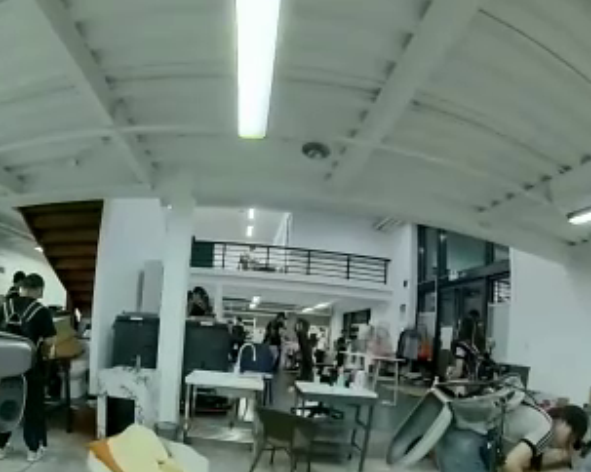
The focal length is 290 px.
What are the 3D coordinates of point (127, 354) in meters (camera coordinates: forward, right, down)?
(2.575, -1.747, 1.170)

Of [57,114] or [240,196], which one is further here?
[240,196]

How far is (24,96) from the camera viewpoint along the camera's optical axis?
172.4cm

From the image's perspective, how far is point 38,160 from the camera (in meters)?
2.50

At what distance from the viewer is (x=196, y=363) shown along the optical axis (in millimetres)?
2736

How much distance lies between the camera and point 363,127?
8.037 feet

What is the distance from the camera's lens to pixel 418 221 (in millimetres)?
3579

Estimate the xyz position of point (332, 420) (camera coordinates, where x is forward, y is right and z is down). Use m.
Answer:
(2.653, 0.470, 1.808)

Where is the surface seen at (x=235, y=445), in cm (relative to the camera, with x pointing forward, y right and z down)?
(234.2, -50.7, 201.8)

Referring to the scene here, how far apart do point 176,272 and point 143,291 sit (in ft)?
5.01

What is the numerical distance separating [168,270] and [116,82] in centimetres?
170.0

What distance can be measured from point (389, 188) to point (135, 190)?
8.890 feet

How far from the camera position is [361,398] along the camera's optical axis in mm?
2402

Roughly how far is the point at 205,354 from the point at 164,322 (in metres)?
0.58

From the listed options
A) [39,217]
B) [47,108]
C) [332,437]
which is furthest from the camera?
[39,217]

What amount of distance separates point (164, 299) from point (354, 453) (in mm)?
2553

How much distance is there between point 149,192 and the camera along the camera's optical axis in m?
2.98

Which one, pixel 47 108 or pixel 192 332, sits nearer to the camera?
pixel 47 108

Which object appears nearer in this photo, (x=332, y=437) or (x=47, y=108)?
(x=47, y=108)

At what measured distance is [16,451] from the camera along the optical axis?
1.27 metres

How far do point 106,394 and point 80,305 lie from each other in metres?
2.95

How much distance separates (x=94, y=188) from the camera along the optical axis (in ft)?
9.27

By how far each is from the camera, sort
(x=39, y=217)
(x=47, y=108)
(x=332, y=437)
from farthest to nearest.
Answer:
(x=39, y=217) > (x=332, y=437) > (x=47, y=108)
